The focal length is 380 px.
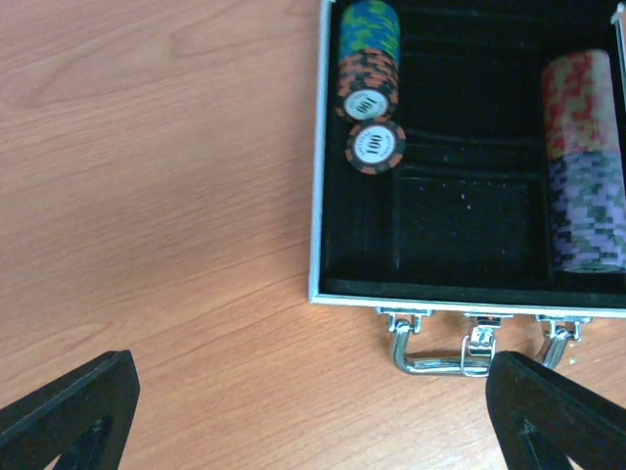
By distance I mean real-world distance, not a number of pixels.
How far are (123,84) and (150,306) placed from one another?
160 mm

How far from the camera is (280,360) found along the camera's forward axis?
23.9 centimetres

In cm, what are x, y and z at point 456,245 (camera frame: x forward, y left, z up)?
(25.5, -9.8, -0.6)

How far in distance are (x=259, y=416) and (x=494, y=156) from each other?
234 mm

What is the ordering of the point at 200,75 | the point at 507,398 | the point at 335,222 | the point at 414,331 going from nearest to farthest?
1. the point at 507,398
2. the point at 414,331
3. the point at 335,222
4. the point at 200,75

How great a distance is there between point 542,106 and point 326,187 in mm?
163

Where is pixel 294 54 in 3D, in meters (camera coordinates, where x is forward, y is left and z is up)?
(0.285, 0.011, 0.137)

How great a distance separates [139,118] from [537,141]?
0.28m

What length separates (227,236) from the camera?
0.25 metres

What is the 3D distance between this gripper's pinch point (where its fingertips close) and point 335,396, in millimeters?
155

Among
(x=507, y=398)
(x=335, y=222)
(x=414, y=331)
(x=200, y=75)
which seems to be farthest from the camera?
(x=200, y=75)

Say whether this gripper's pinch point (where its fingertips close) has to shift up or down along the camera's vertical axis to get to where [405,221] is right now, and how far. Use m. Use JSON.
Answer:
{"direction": "up", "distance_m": 0.045}

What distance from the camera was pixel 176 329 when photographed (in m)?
0.24

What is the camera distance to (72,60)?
0.900ft

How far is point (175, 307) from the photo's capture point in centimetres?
24.2

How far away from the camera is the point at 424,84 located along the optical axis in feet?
0.93

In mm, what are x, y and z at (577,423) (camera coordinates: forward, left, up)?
(63, -45, -31)

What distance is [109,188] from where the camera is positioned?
0.26m

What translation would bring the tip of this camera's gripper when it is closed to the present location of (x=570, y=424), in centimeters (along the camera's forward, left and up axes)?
(-3.0, -4.4, 0.2)

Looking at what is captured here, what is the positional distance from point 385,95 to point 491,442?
0.742 feet

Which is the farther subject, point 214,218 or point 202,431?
point 214,218

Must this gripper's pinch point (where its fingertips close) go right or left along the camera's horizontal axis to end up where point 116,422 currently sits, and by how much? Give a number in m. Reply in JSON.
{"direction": "left", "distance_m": 0.044}

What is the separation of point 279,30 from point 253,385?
0.832ft

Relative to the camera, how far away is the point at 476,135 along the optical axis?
27.3 centimetres

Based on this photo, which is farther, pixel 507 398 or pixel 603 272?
pixel 603 272

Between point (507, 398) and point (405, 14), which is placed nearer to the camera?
point (507, 398)

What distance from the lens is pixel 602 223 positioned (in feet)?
0.73
